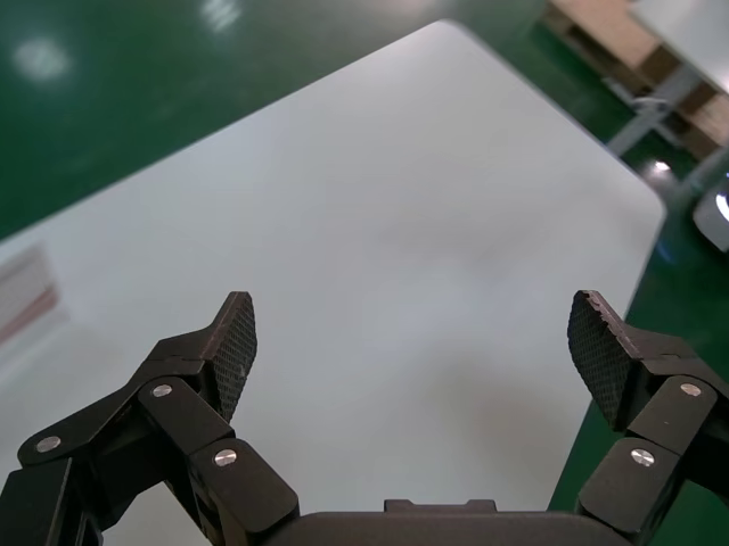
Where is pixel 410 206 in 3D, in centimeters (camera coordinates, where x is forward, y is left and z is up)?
(64.5, -6.0, 8.6)

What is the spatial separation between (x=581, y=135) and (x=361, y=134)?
461mm

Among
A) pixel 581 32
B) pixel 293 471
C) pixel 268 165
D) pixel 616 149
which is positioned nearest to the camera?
pixel 293 471

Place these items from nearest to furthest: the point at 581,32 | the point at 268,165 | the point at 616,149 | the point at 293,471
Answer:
1. the point at 293,471
2. the point at 268,165
3. the point at 616,149
4. the point at 581,32

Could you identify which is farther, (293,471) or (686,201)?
(686,201)

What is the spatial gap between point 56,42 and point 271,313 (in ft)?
3.29

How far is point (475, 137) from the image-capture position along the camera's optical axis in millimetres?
763

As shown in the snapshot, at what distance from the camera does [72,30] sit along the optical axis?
1127 millimetres

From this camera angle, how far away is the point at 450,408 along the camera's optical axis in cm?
54.6

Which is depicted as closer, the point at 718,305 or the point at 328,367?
the point at 328,367

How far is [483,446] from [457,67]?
604 mm

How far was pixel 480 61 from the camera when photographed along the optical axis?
0.86 m

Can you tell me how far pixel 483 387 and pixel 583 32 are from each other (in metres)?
2.12

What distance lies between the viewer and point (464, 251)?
650mm

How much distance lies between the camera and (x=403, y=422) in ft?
1.69

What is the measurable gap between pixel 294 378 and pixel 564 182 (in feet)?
1.86

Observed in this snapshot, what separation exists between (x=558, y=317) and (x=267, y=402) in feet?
1.34

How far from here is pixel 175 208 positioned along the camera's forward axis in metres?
0.51

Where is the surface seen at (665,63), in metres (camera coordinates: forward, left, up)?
(2.001, -1.234, 0.861)

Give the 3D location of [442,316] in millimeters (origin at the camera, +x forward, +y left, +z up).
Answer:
(594, -94, -53)

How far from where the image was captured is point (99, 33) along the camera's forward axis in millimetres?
1154

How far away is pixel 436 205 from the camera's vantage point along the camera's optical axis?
66.5cm

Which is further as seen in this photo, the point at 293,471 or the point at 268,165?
the point at 268,165
